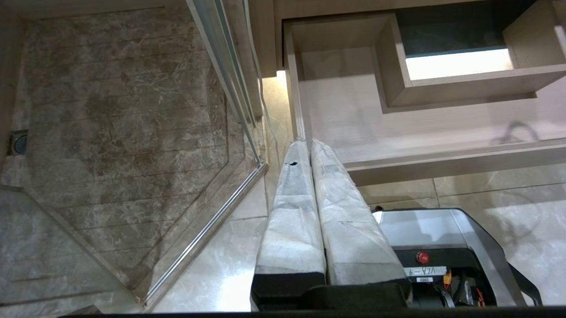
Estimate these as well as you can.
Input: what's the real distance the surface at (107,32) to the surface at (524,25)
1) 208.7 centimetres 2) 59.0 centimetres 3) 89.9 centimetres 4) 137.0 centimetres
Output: 4)
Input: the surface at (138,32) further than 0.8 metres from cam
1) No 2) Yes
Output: 2)
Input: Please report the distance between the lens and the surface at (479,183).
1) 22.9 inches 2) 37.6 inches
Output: 2)
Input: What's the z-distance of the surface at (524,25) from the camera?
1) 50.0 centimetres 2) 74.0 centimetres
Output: 2)
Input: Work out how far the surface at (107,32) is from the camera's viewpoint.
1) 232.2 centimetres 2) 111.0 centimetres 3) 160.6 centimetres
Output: 2)
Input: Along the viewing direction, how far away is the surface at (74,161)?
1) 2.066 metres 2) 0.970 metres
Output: 2)
